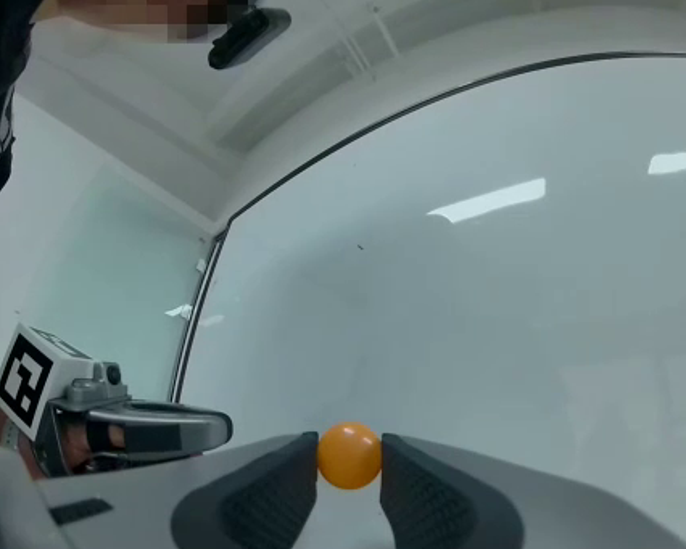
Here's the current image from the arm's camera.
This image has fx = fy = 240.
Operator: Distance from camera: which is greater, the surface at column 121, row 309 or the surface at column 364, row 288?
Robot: the surface at column 121, row 309
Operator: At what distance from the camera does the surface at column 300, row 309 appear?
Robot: 11.4 inches
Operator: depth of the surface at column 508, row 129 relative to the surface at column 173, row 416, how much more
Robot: 4.1 inches
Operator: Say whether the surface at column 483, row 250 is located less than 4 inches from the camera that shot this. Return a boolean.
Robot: false
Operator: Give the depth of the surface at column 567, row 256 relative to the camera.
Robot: 5.7 inches
